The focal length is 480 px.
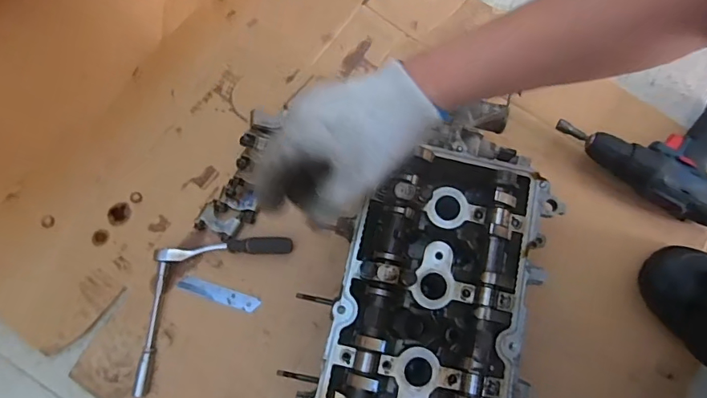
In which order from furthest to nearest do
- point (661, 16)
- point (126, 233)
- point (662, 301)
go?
point (126, 233)
point (662, 301)
point (661, 16)

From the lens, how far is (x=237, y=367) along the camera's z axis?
0.540 meters

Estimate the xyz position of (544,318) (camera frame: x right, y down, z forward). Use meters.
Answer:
(0.218, 0.137, 0.535)

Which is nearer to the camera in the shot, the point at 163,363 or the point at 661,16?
the point at 661,16

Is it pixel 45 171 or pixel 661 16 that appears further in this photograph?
pixel 45 171

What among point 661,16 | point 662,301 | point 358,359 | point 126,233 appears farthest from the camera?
point 126,233

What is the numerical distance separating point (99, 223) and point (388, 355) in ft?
1.268

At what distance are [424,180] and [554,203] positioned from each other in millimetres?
135

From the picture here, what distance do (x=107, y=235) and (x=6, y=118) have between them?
176 mm

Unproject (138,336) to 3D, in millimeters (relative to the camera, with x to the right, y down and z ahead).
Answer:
(-237, 152, 549)

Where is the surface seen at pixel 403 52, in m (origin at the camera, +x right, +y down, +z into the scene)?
(0.067, -0.195, 0.636)

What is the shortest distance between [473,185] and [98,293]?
0.438m

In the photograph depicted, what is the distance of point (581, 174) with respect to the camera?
23.10 inches

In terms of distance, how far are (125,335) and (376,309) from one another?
0.305 meters

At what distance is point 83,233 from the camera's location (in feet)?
1.925

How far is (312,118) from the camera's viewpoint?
0.336m

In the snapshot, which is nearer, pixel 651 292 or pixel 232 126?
pixel 651 292

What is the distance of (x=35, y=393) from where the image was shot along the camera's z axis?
0.540 meters

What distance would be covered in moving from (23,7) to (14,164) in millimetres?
179

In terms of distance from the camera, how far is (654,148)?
55.8 cm

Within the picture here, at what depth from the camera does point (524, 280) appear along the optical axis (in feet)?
1.436

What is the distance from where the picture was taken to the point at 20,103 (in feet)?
1.916

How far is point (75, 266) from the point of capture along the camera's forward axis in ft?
1.887
